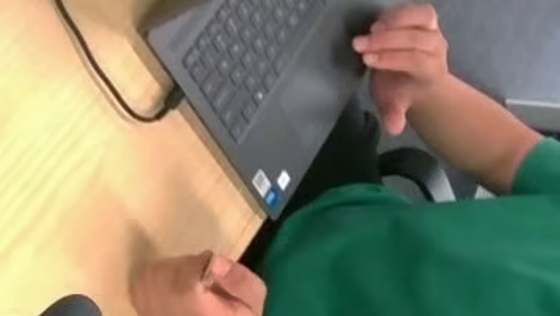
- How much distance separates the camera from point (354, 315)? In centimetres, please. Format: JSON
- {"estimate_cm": 80.3}
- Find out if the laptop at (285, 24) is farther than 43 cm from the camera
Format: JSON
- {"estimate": true}
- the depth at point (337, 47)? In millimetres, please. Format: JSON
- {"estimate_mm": 728}
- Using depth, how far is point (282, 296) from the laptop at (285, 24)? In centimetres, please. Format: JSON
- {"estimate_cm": 35.8}
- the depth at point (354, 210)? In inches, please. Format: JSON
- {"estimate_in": 35.7}
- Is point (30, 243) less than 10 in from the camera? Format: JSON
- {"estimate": false}
